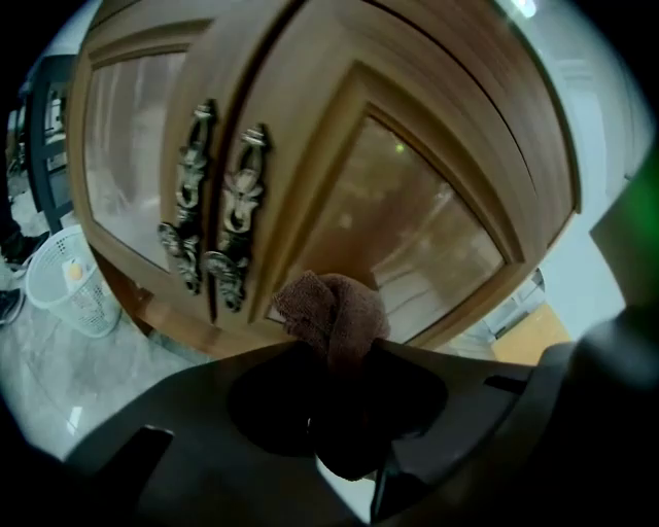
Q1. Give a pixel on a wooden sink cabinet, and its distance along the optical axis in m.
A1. [340, 174], 0.071 m

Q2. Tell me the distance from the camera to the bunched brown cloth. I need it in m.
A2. 0.082 m

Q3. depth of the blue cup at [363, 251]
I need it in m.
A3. not visible

